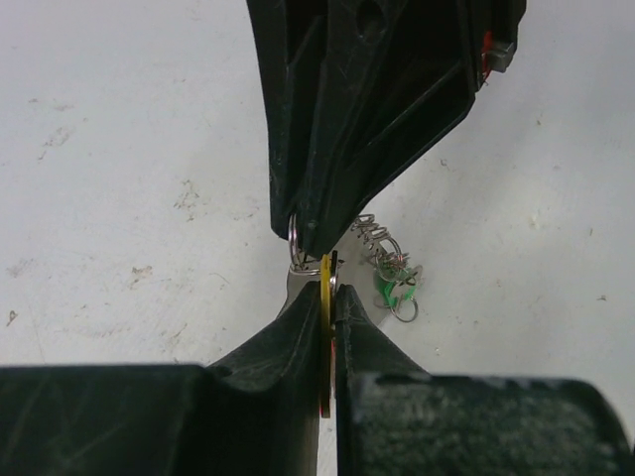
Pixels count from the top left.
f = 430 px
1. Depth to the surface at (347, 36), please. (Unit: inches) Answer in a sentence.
The range from the camera to the surface at (347, 36) is 4.1 in.
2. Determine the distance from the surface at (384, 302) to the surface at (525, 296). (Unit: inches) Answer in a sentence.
The real-world distance between the surface at (384, 302) and the surface at (525, 296) is approximately 3.9 in.
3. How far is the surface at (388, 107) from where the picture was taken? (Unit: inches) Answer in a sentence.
From the lens, the surface at (388, 107) is about 5.2 in away.
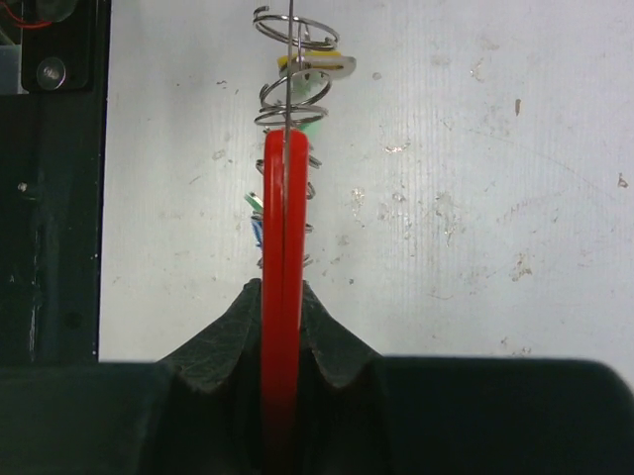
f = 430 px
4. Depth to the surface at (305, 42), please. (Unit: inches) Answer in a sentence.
The range from the camera to the surface at (305, 42) is 13.9 in.
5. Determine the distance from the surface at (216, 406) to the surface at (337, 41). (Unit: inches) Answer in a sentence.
The real-world distance between the surface at (216, 406) and the surface at (337, 41) is approximately 14.0 in.
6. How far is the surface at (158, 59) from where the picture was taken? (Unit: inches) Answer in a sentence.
From the lens, the surface at (158, 59) is about 14.6 in away.
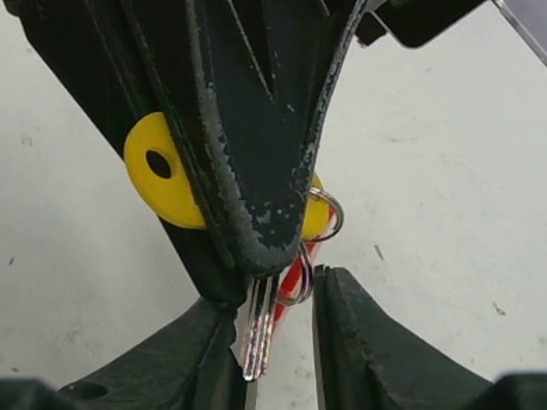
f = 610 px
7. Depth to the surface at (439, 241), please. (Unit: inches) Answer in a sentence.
The range from the camera to the surface at (439, 241) is 17.1 in.
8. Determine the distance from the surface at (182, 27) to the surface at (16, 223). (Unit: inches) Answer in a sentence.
The real-world distance between the surface at (182, 27) and the surface at (16, 223) is approximately 10.3 in.
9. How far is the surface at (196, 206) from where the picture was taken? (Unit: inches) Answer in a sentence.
From the lens, the surface at (196, 206) is about 4.1 in away.
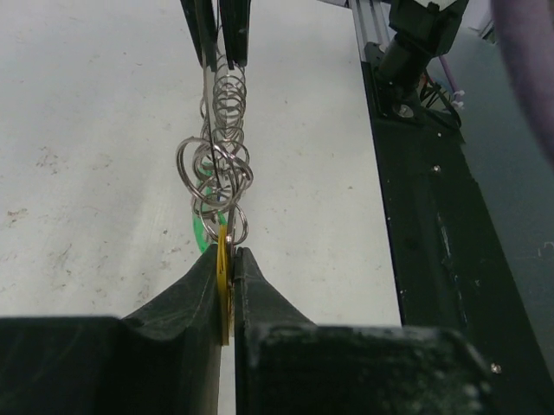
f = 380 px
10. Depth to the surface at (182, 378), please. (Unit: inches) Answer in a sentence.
The range from the camera to the surface at (182, 378) is 2.1 in.
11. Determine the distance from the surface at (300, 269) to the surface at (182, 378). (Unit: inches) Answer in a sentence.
The real-world distance between the surface at (300, 269) and the surface at (182, 378) is approximately 11.8 in.
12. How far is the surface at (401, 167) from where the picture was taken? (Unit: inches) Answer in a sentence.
From the lens, the surface at (401, 167) is about 18.7 in away.
